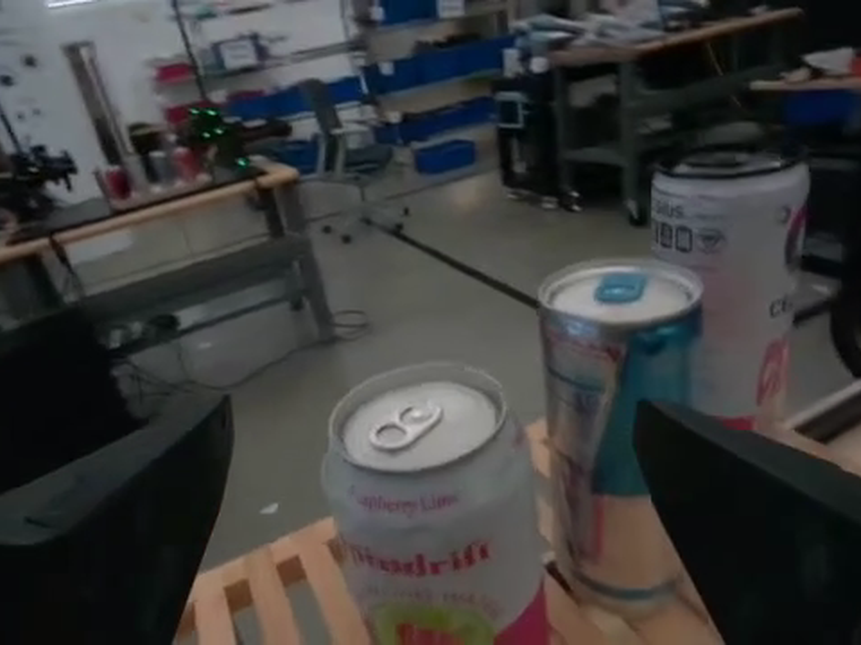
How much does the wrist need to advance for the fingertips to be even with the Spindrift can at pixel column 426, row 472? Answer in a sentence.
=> Counting only the direction the gripper points, the Spindrift can at pixel column 426, row 472 is ahead of the jaw tips by 29 mm.
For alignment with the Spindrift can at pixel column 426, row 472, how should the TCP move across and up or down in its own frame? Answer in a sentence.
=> It's 3 mm left and 29 mm down in the gripper's frame.
